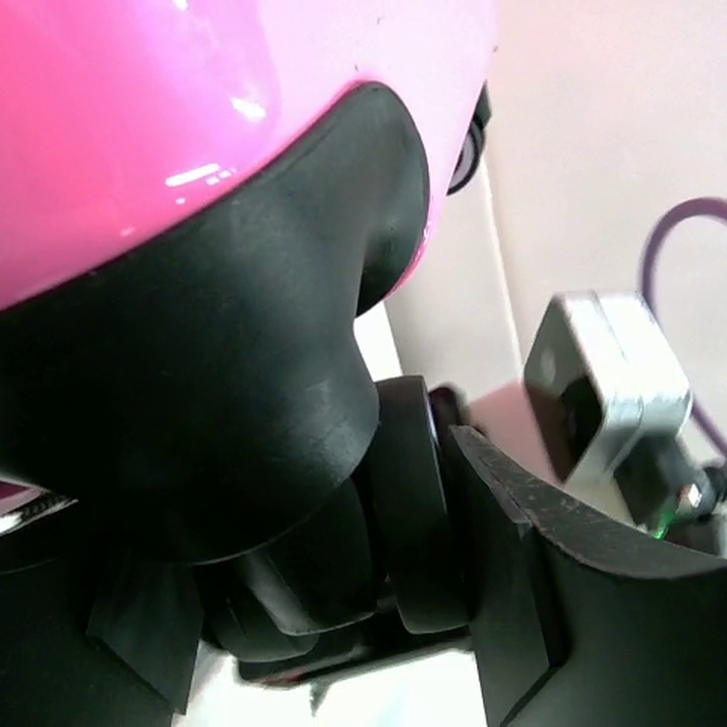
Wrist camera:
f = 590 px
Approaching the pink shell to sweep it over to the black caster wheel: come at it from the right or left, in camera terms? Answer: Left.
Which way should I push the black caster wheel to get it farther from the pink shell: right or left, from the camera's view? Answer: Right.
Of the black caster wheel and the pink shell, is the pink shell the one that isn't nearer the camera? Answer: No.
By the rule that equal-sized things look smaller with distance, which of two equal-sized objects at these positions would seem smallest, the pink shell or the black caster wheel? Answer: The black caster wheel.
